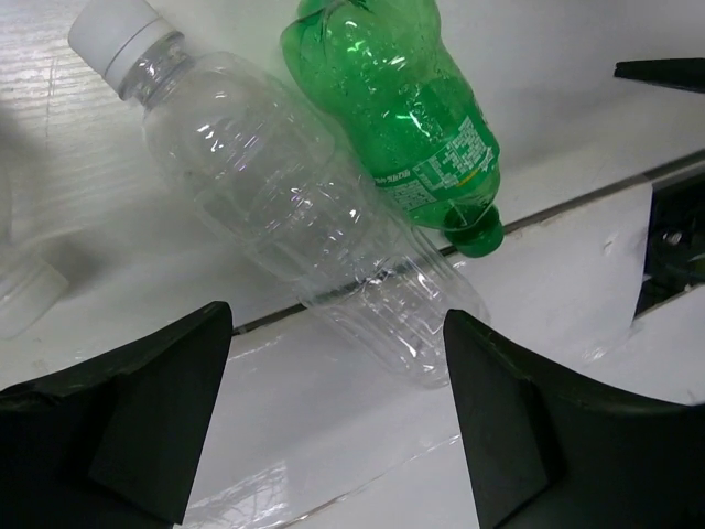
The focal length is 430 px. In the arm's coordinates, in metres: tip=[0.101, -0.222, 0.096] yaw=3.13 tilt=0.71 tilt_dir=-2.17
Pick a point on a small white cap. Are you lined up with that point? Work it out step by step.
Small white cap: pixel (114, 32)
Where the gripper would land, going straight down: (300, 283)
Gap right in the image ≈ -0.058 m
Gap up in the image ≈ 0.091 m
Image right, in the arm's axes = (cos(yaw), sin(yaw)) = (cos(3.13), sin(3.13)) = (-1.000, 0.012)
Image up, in the arm's axes = (-sin(yaw), cos(yaw)) = (-0.012, -1.000)
Move = gap right × image right + gap up × image up = -0.058 × (-1.000, 0.012) + 0.091 × (-0.012, -1.000) = (0.057, -0.092) m
Target = tip + move = (0.101, -0.222) + (0.057, -0.092) = (0.158, -0.314) m
Distance to move = √(0.057² + (-0.092)²) = 0.108 m
Lined up (within 0.02 m)? 0.108 ≥ 0.02, so no
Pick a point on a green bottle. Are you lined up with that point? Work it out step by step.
Green bottle: pixel (370, 60)
Where the gripper would land, going straight down: (300, 283)
Gap right in the image ≈ 0.027 m
Gap up in the image ≈ 0.086 m
Image right, in the arm's axes = (cos(yaw), sin(yaw)) = (cos(3.13), sin(3.13)) = (-1.000, 0.012)
Image up, in the arm's axes = (-sin(yaw), cos(yaw)) = (-0.012, -1.000)
Move = gap right × image right + gap up × image up = 0.027 × (-1.000, 0.012) + 0.086 × (-0.012, -1.000) = (-0.028, -0.086) m
Target = tip + move = (0.101, -0.222) + (-0.028, -0.086) = (0.073, -0.308) m
Distance to move = √((-0.028)² + (-0.086)²) = 0.090 m
Lined up (within 0.02 m)? 0.090 ≥ 0.02, so no
